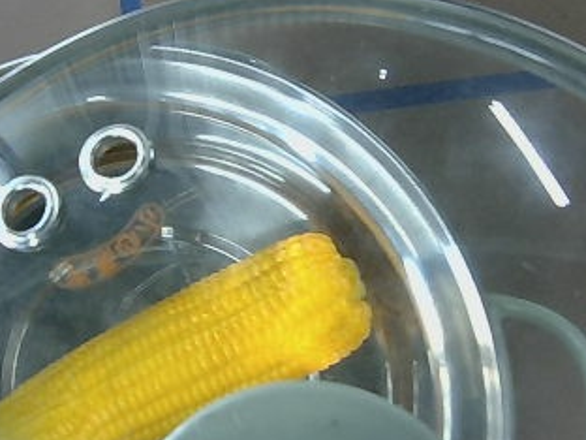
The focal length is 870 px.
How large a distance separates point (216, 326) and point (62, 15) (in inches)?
7.86

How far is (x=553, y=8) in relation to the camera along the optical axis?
41.9 cm

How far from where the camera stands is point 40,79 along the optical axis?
201 mm

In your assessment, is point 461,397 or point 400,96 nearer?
point 461,397

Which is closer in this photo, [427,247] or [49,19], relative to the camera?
[427,247]

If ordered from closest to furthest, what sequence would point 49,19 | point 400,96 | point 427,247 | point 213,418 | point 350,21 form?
point 213,418 < point 350,21 < point 427,247 < point 400,96 < point 49,19

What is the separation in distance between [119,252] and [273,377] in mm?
81

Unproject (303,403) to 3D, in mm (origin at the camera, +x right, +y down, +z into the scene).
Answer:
(2, 32, 154)

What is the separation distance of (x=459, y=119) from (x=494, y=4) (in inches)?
2.92

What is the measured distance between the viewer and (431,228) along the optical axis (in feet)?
0.823

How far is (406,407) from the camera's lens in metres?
0.285

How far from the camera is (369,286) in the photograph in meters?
0.282

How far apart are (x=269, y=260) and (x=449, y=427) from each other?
0.274 ft

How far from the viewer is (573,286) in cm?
39.2

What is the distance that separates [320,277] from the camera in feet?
1.012

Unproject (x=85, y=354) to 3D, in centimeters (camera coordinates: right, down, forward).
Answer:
(-6.7, 4.3, 27.6)

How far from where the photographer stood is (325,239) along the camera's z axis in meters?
0.283

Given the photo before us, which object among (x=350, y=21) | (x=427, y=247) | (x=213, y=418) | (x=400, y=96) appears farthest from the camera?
(x=400, y=96)

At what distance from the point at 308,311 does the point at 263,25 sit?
0.129 meters

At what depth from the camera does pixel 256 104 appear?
22.5 centimetres

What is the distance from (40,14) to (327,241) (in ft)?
0.717

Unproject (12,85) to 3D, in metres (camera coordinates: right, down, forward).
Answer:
(-0.066, -0.032, 0.200)

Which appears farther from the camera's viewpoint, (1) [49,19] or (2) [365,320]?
(1) [49,19]
